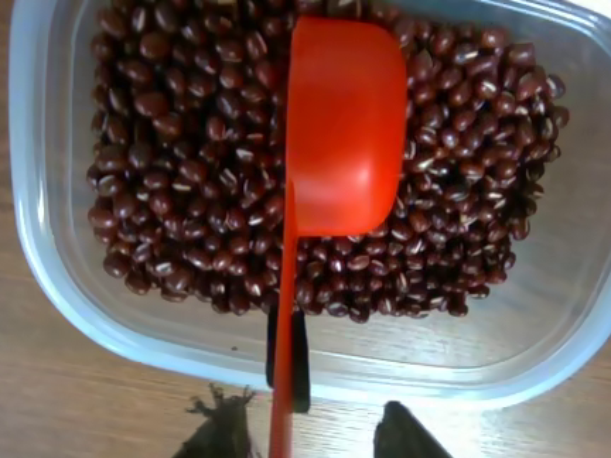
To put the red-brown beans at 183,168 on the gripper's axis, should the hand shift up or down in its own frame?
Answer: For pointing at the red-brown beans at 183,168, the required vertical shift in the gripper frame is up.
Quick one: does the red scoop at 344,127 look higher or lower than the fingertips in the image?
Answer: In the image, the red scoop at 344,127 appears higher than the fingertips.
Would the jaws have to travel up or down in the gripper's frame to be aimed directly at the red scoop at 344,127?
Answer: In the gripper frame, pointing straight at the red scoop at 344,127 requires the gripper to move up.
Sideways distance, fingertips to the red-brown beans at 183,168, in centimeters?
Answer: Roughly 3.7 centimeters left for the red-brown beans at 183,168.
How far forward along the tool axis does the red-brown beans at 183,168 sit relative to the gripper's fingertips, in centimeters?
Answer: Around 5.0 centimeters forward.
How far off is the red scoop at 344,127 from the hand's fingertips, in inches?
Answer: 2.6 inches from the fingertips.
